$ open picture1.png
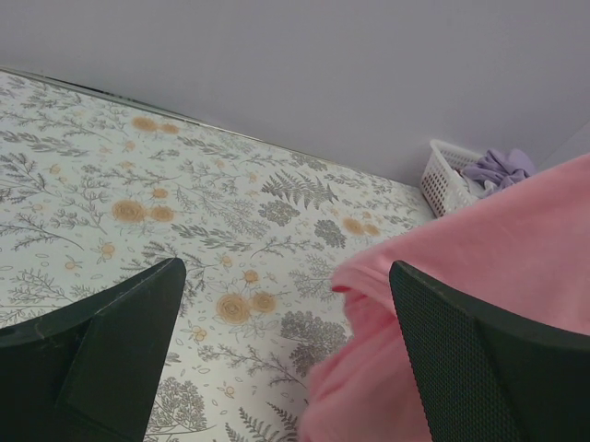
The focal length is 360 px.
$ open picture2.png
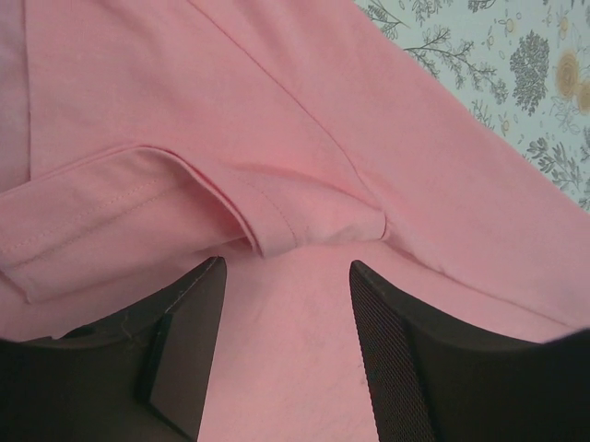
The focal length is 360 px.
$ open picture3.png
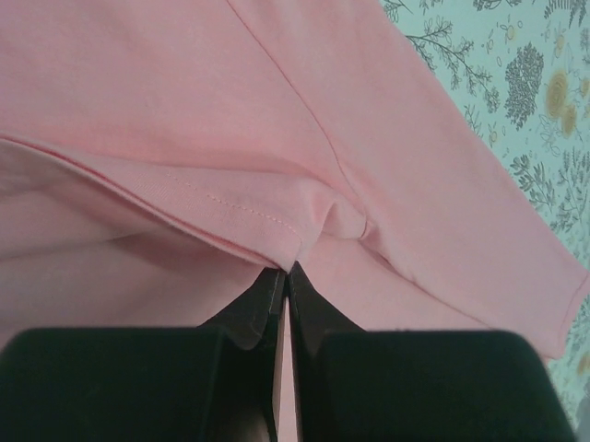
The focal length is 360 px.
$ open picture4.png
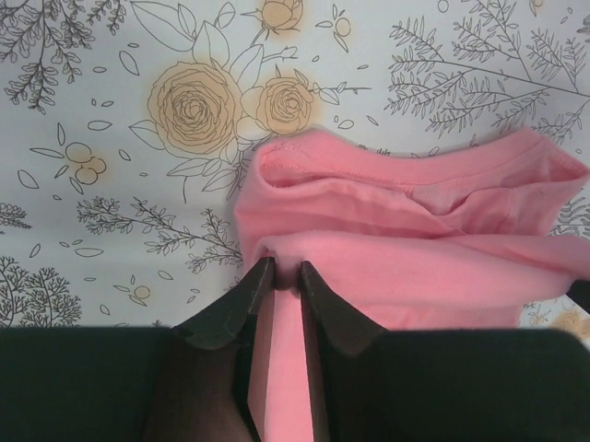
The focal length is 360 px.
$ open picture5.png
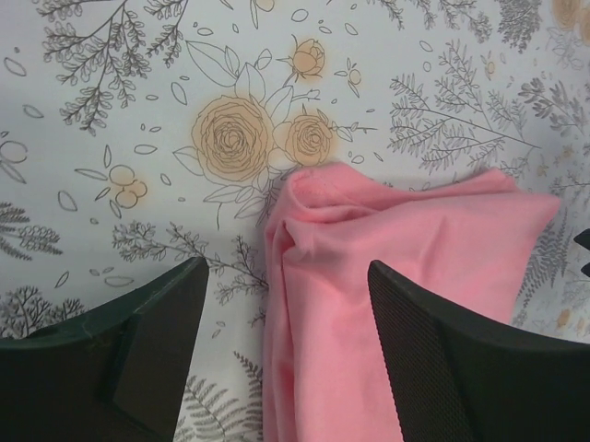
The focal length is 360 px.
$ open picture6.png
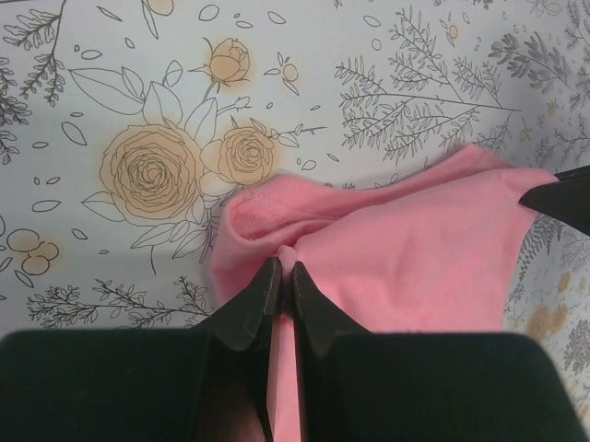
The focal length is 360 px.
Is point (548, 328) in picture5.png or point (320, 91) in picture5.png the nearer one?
Point (320, 91) in picture5.png
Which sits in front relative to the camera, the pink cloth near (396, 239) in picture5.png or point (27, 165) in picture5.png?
Point (27, 165) in picture5.png
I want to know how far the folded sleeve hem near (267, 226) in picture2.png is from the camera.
6.0 inches
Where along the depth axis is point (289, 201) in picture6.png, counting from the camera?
6.7 inches
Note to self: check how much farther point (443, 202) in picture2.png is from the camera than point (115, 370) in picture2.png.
7.6 inches
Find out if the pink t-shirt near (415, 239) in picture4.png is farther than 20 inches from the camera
No
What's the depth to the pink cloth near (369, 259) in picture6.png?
7.0 inches
